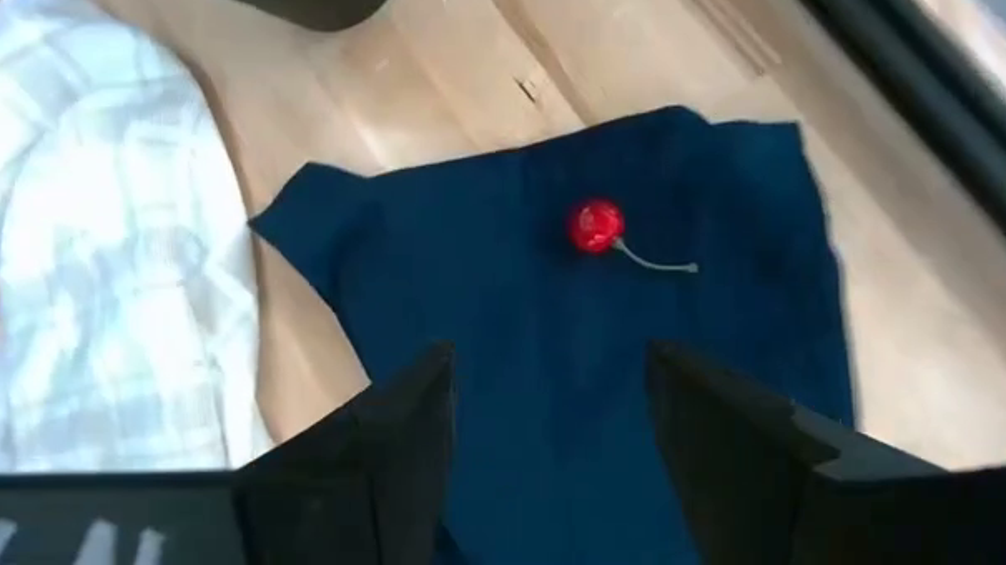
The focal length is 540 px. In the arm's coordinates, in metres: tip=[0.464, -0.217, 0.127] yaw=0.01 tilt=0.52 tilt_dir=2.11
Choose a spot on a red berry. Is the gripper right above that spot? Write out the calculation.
Red berry: pixel (592, 226)
Spot straight below the gripper: (613, 334)
Error right in the image: about -0.006 m
Error up in the image: about 0.042 m
Image right, in the arm's axes = (cos(yaw), sin(yaw)) = (cos(0.01), sin(0.01)) = (1.000, 0.010)
Image up, in the arm's axes = (-sin(yaw), cos(yaw)) = (-0.010, 1.000)
Move = error right * image right + error up * image up = -0.006 * (1.000, 0.010) + 0.042 * (-0.010, 1.000) = (-0.006, 0.042) m
Goal = tip + move = (0.464, -0.217) + (-0.006, 0.042) = (0.458, -0.175) m
Distance to move = sqrt((-0.006)^2 + 0.042^2) = 0.042 m
Lined up (within 0.02 m)? 0.042 >= 0.02, so no
